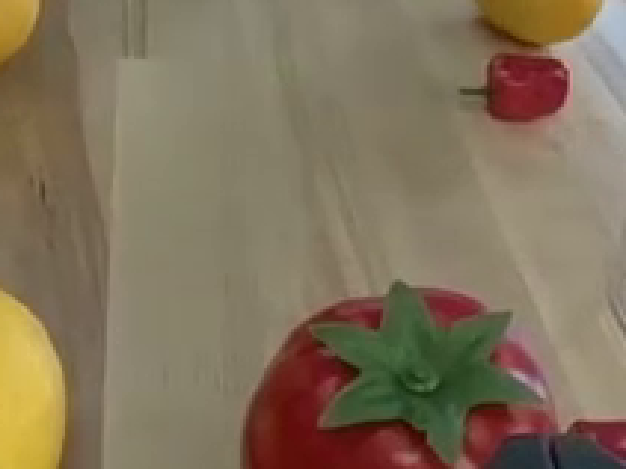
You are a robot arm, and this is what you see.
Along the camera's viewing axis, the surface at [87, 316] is 28.8 cm out.
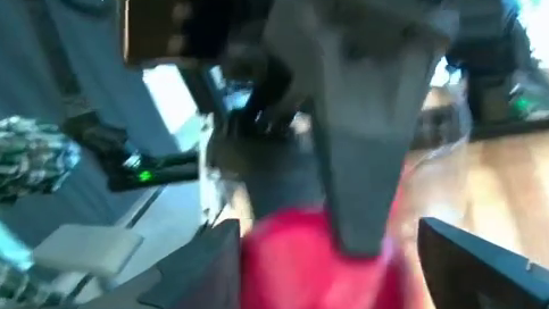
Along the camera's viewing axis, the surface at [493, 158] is 40.0 cm out.
